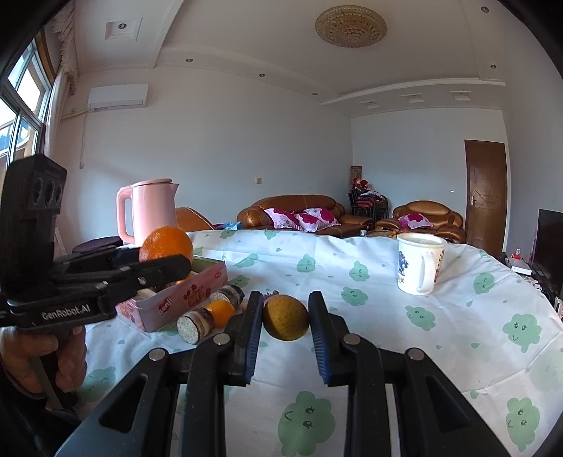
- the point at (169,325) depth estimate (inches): 10.1
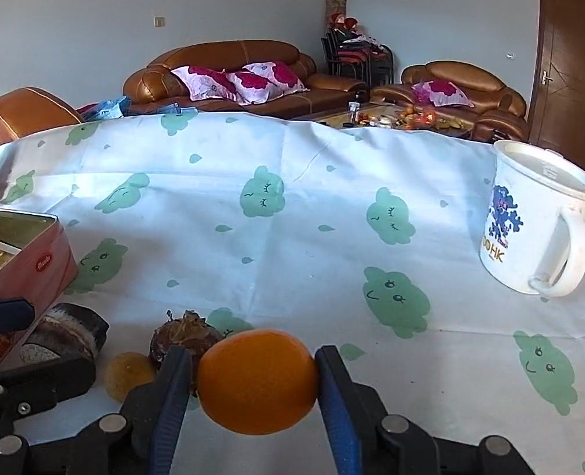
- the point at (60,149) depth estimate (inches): 14.8
